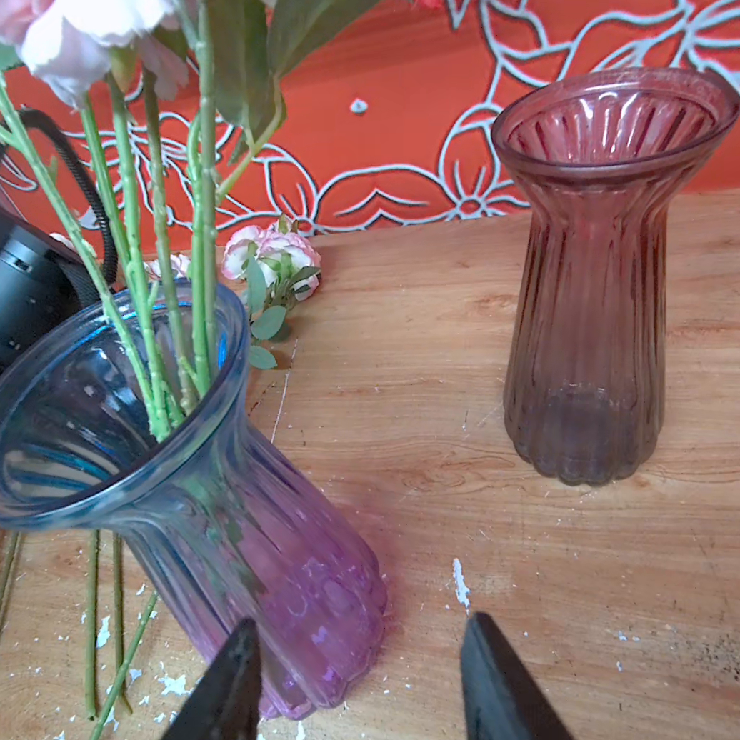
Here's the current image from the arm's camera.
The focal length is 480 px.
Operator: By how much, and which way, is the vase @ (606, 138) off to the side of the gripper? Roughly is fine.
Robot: right 124 millimeters
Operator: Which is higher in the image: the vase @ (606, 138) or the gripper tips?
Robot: the vase @ (606, 138)
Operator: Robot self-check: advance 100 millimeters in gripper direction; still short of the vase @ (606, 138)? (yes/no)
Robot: yes
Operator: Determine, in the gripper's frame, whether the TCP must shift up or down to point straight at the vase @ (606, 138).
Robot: up
